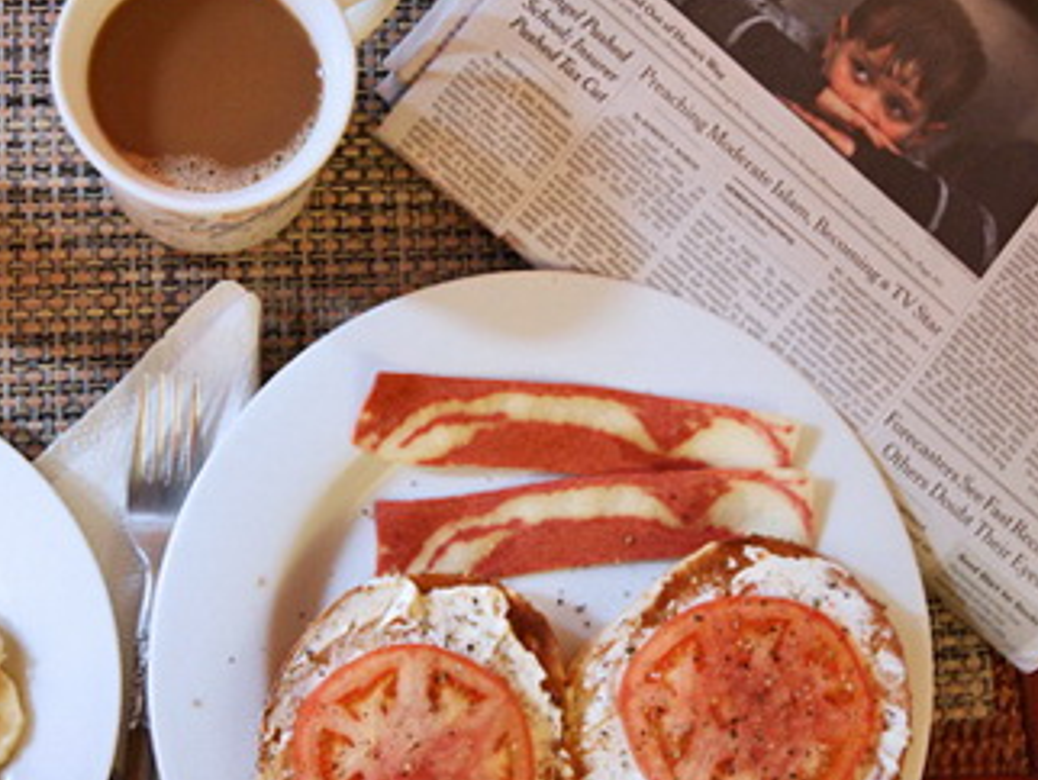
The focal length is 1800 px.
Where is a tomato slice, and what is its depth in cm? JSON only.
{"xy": [417, 771], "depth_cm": 53.2}
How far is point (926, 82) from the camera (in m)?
0.61
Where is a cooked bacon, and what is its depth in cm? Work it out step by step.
Pixel: (562, 427)
Opposite edges: (359, 417), (797, 439)
Span in the image = sqrt((797 - 359)^2 + (439 - 417)^2) = 439 px
Physical span: about 14.1 cm
Depth = focal length * physical span / span in the image = 1800 * 14.1 / 439 = 57.8 cm
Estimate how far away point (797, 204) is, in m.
0.61
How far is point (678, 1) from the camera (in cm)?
60.6
